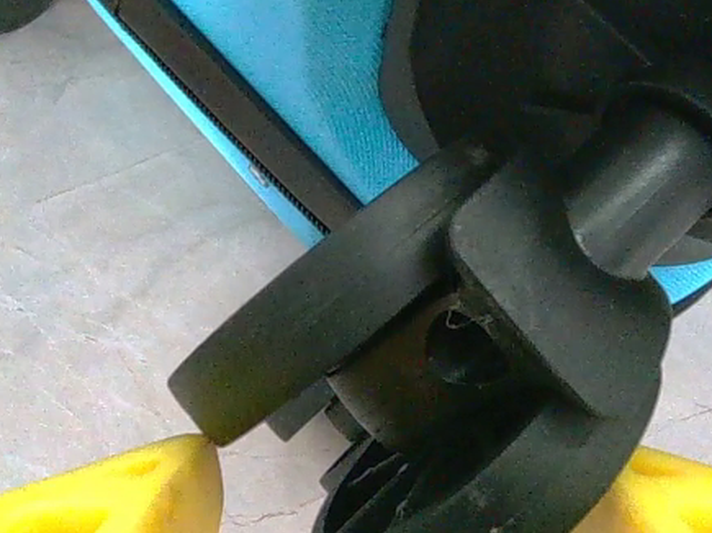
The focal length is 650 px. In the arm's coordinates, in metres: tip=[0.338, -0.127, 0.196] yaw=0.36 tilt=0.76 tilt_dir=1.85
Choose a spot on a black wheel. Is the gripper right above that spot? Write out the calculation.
Black wheel: at (429, 424)
Spot straight below the gripper: (392, 470)
Offset right in the picture ~ 0.004 m
Offset up in the picture ~ 0.006 m
Picture right, in the arm's axes = (cos(yaw), sin(yaw)) = (cos(0.36), sin(0.36)) = (0.936, 0.352)
Picture up, in the arm's axes = (-sin(yaw), cos(yaw)) = (-0.352, 0.936)
Move = offset right * picture right + offset up * picture up = 0.004 * (0.936, 0.352) + 0.006 * (-0.352, 0.936) = (0.002, 0.007) m
Target = tip + move = (0.338, -0.127) + (0.002, 0.007) = (0.340, -0.120) m
Distance to move = sqrt(0.002**2 + 0.007**2) = 0.007 m
Lined up (within 0.02 m)? 0.007 < 0.02, so yes
